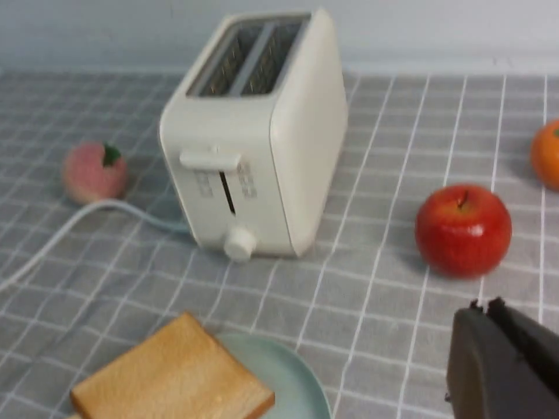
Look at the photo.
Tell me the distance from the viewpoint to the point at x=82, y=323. 0.538 metres
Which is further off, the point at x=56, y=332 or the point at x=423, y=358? the point at x=56, y=332
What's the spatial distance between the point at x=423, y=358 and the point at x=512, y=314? 0.354 metres
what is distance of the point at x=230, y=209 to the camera 0.497 metres
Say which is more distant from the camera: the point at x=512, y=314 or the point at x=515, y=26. the point at x=515, y=26
